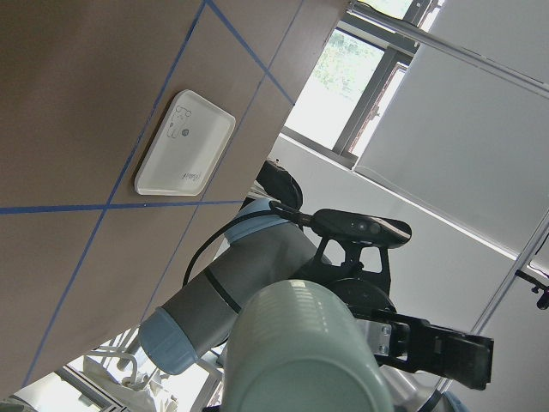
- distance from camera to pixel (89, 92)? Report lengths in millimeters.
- about 545 mm
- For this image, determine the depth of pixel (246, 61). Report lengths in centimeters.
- about 91.3 cm
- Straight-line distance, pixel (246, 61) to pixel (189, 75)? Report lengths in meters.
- about 0.219 m
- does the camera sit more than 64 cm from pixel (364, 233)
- nope
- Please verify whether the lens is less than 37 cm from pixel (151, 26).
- nope
